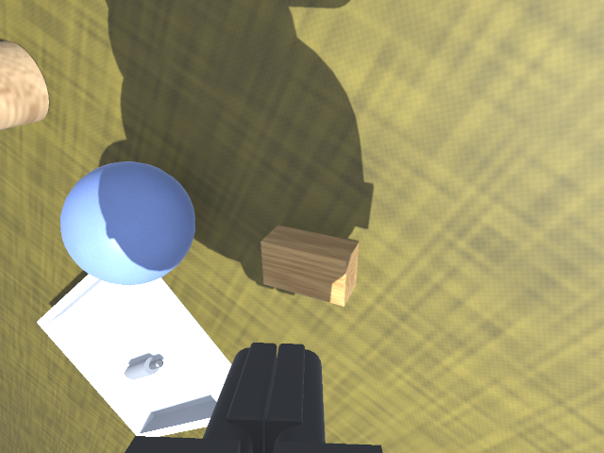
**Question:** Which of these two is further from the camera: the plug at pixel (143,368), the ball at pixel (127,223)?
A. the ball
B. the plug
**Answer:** B

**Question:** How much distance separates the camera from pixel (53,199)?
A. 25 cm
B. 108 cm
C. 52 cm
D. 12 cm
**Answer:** A

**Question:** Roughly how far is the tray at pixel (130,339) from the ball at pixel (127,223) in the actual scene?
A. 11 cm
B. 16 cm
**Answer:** B

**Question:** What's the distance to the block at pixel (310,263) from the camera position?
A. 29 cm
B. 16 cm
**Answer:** B

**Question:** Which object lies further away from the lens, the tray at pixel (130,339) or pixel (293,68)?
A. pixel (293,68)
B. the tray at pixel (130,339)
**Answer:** B

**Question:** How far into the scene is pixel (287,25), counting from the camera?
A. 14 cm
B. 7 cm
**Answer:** A

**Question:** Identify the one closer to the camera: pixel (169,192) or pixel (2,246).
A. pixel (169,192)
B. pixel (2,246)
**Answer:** A

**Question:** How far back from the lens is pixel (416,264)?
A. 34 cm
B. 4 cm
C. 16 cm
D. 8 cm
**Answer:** C

